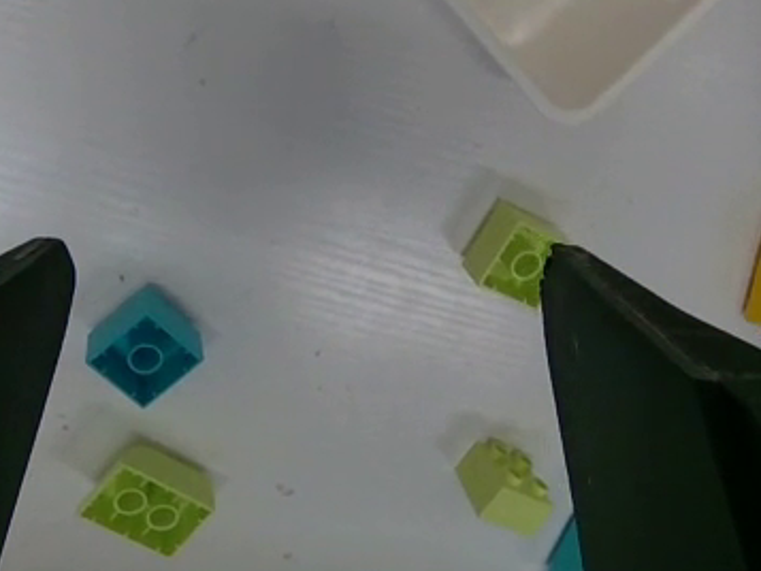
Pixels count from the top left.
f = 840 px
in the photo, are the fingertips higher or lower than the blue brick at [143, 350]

higher

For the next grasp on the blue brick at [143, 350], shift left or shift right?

left

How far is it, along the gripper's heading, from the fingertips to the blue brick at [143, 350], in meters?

0.068 m

